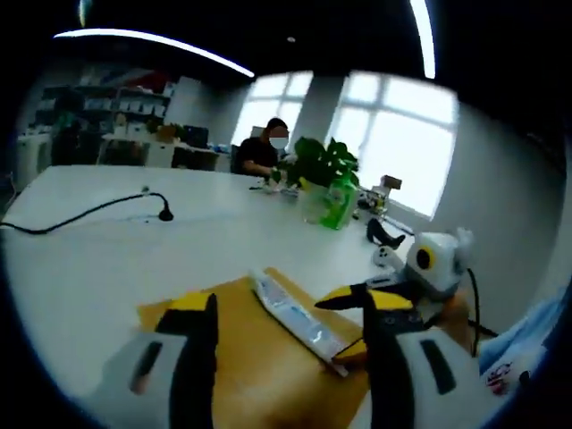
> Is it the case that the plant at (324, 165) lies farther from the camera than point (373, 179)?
No
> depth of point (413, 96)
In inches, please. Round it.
Around 69 in.
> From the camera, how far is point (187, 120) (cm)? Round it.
391 cm from the camera.
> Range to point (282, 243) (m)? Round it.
It's about 0.45 m away.
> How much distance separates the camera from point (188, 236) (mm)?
Close to 329 mm.
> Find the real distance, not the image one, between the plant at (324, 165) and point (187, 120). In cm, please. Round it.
approx 473 cm
